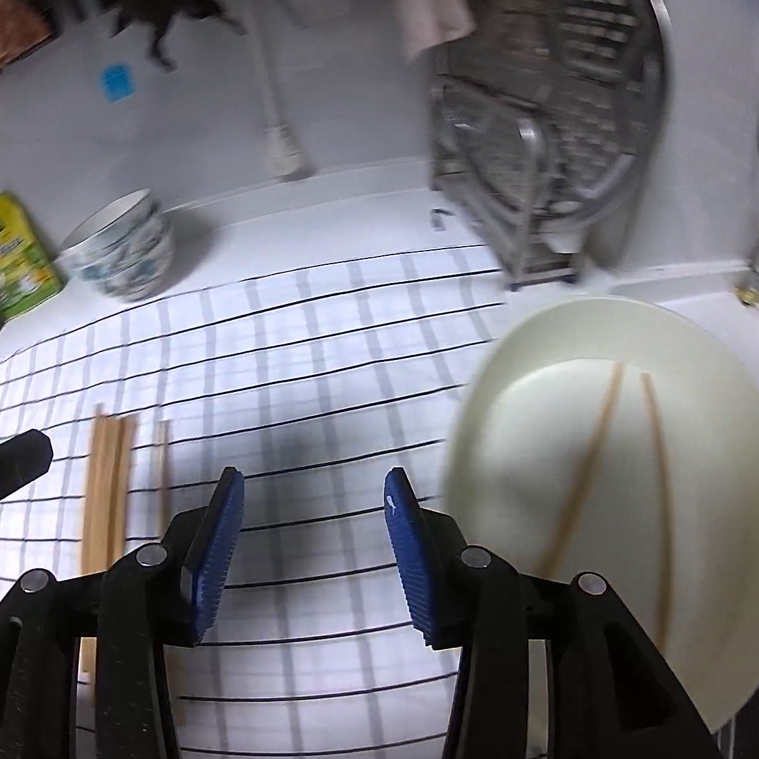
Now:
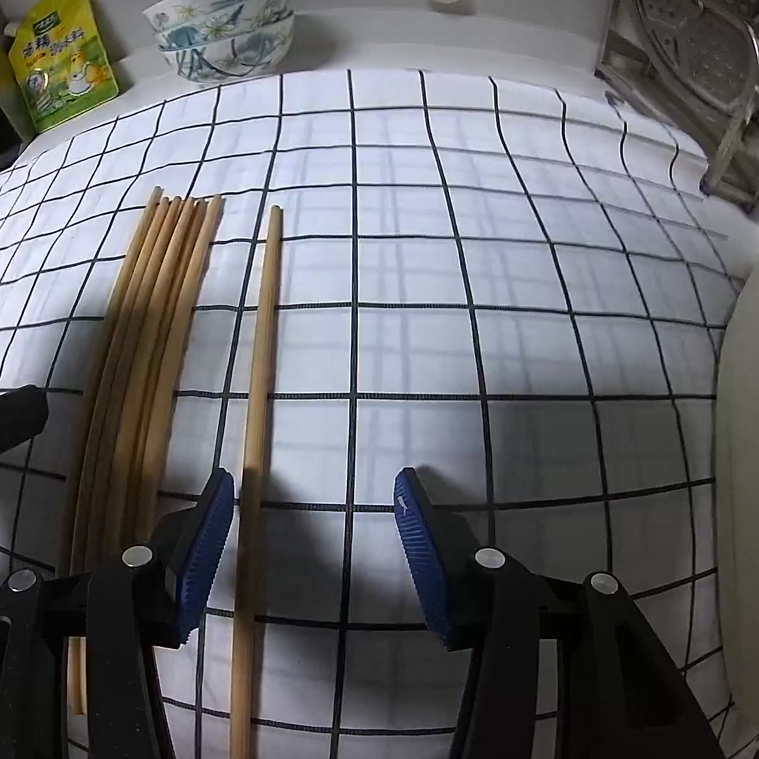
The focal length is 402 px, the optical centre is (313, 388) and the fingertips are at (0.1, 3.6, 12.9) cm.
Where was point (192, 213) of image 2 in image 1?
[121, 426]
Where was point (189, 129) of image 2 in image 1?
[111, 350]
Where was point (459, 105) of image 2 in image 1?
[283, 303]
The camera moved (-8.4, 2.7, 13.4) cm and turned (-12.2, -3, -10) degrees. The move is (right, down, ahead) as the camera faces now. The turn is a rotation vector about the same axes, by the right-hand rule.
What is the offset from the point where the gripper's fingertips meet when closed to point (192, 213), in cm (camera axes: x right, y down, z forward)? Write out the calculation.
In image 1: (121, 426)
Lens distortion: too large to triangulate
Depth ≈ 18.9 cm
Right of the camera ≈ -6.3 cm
Down from the camera ≈ -9.2 cm
From the fingertips = (right, down, depth) − fingertips = (-6.3, -9.2, 18.9) − (0.1, 3.6, 12.9) = (-6.4, -12.8, 6.0) cm
Between the fingers? no
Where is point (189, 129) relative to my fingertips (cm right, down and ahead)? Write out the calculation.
In image 1: (111, 350)
Lens distortion: too large to triangulate
Depth ≈ 22.2 cm
Right of the camera ≈ -8.4 cm
Down from the camera ≈ -17.6 cm
From the fingertips = (right, down, depth) − fingertips = (-8.4, -17.6, 22.2) − (0.1, 3.6, 12.9) = (-8.5, -21.2, 9.3) cm
Between the fingers? no
